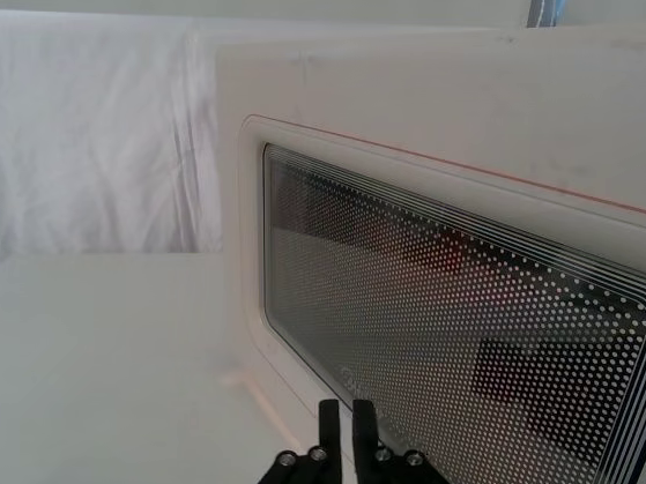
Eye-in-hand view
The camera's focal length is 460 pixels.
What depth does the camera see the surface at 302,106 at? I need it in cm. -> 22.8 cm.
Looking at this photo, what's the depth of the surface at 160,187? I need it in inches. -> 26.0 in.
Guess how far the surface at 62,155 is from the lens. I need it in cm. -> 62.9 cm.
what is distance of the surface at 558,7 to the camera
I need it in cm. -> 86.9 cm.
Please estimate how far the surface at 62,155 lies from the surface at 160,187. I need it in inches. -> 5.3 in.
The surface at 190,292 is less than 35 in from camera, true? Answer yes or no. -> Yes.
